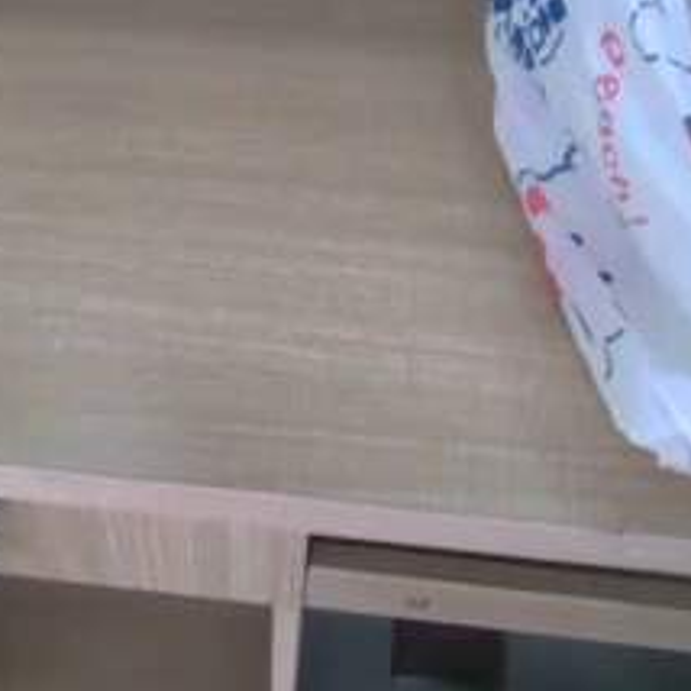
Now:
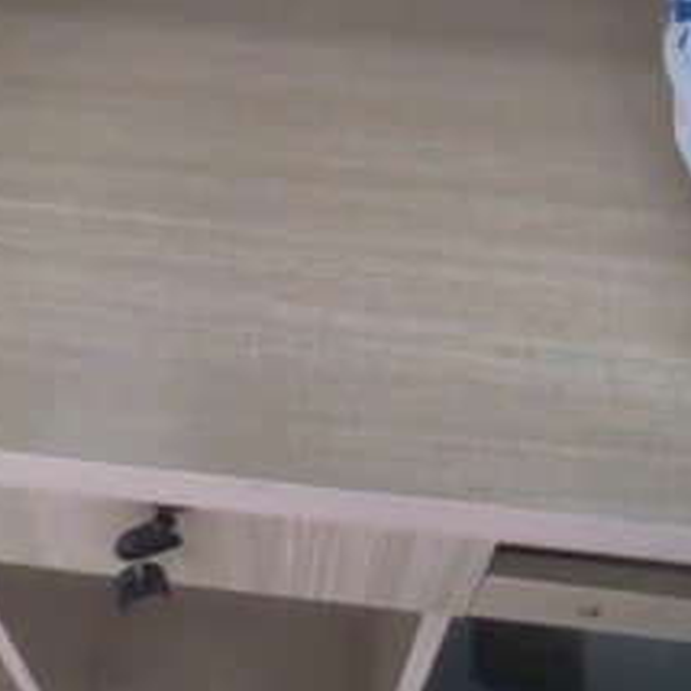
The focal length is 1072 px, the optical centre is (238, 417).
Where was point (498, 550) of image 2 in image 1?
[311, 541]
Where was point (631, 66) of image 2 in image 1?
[465, 57]
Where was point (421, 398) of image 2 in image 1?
[218, 388]
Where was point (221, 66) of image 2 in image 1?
[60, 61]
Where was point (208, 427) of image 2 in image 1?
[3, 418]
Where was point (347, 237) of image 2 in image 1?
[164, 229]
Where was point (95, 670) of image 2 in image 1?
[5, 665]
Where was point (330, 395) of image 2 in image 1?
[129, 385]
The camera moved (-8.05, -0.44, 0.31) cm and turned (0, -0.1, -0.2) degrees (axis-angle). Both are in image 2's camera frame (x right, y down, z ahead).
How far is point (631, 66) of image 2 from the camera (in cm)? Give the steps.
Same point in image 1: (465, 57)
Lens distortion: small
With the camera's turn undone = (465, 57) rotated by (0, 0.1, 0.2) degrees = (468, 58)
Parallax in x = 468 − 631 = -163 px
Pixels from centre = 468 − 238 = 230 px
Depth = (focal length × move right − pixels from centre × move ahead) / parallax = (1072 × (-8.05) − 230 × 0.31) / (-163) = (-8629.6 − 71.3) / (-163) = -8700.9 / (-163) = 53.4 cm
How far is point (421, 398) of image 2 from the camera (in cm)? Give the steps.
Same point in image 1: (218, 388)
Lens distortion: small
With the camera's turn undone = (218, 388) rotated by (0, 0.1, 0.2) degrees = (220, 388)
Parallax in x = 220 − 421 = -201 px
Pixels from centre = 220 − 238 = -18 px
Depth = (focal length × move right − pixels from centre × move ahead) / parallax = (1072 × (-8.05) − (-18) × 0.31) / (-201) = (-8629.6 − (-5.58)) / (-201) = -8624.02 / (-201) = 42.9 cm
